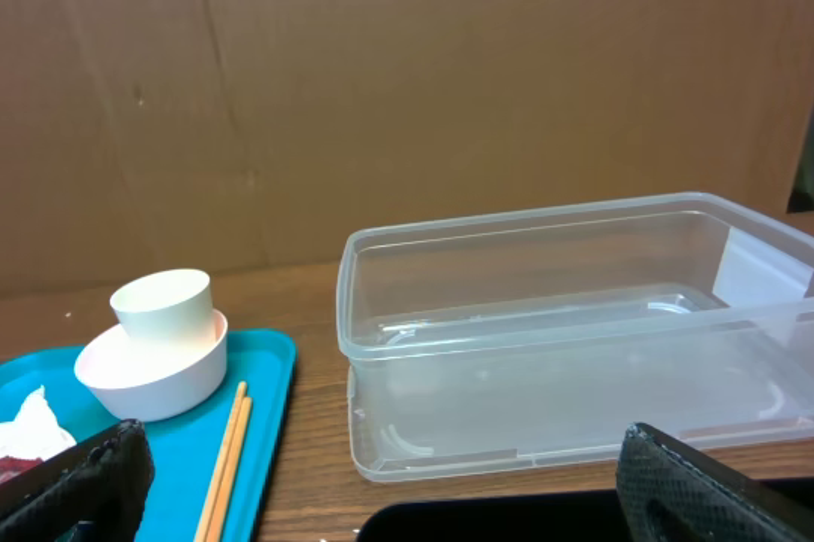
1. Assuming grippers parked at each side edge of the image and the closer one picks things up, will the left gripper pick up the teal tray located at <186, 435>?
Yes
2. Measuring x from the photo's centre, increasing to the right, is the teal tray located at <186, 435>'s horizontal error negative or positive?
Negative
